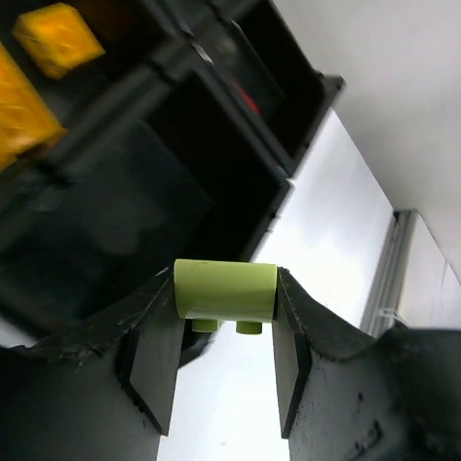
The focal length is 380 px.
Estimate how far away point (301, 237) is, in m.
0.41
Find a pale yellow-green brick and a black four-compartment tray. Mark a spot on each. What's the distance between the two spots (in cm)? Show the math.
Pale yellow-green brick: at (225, 288), depth ~ 12.6 cm
Black four-compartment tray: at (140, 86), depth ~ 20.5 cm
Offset across the image ~ 10.9 cm
Depth offset = 20.5 - 12.6 = 7.9 cm
Total distance = sqrt(offset across the image**2 + depth offset**2) = sqrt(10.9**2 + 7.9**2) = 13.5 cm
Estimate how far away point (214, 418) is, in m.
0.31
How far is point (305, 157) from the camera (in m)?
0.30
